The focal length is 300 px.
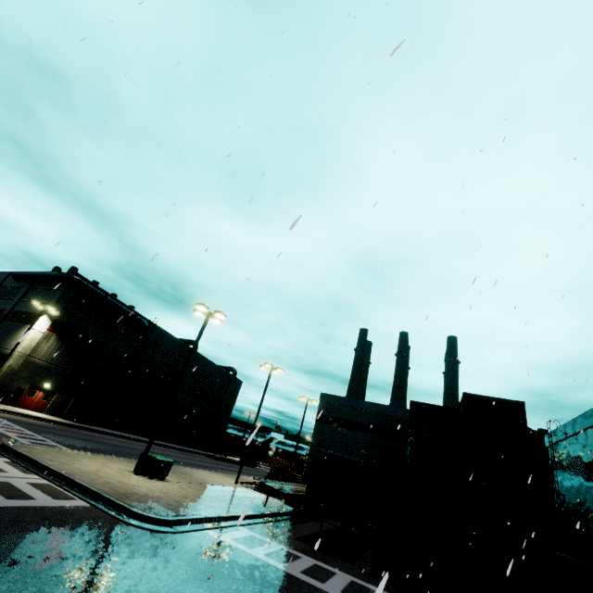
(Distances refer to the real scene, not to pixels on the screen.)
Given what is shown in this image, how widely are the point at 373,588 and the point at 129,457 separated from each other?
66.4 feet

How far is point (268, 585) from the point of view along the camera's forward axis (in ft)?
26.8

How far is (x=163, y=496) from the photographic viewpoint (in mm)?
13094

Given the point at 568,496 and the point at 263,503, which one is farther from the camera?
the point at 568,496

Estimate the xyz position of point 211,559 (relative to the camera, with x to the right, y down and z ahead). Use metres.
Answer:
(-2.50, 7.74, 8.73)

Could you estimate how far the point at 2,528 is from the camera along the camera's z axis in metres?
6.83

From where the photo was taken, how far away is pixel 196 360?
53.4 m

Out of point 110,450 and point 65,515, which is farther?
point 110,450

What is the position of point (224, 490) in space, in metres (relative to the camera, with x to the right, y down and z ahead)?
(-4.74, 12.81, 19.56)

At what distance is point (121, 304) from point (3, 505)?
36.3 metres

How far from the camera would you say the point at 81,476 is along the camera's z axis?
1211 cm

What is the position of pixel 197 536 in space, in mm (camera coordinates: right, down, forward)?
(-3435, 8337, 10320)

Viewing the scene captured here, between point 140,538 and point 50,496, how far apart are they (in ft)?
12.4

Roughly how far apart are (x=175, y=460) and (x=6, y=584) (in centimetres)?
2922

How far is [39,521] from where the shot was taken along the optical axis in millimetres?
7766

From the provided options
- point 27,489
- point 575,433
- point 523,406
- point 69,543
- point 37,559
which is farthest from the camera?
point 575,433

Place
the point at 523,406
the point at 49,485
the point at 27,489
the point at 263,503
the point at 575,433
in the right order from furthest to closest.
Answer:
the point at 575,433 → the point at 263,503 → the point at 523,406 → the point at 49,485 → the point at 27,489

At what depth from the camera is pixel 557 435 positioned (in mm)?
24703

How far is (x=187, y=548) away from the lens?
900 cm

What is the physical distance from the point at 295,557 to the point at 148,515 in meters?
5.71

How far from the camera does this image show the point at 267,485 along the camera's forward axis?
17453 millimetres

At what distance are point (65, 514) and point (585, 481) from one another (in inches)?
1176

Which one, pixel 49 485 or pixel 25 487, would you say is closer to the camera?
pixel 25 487
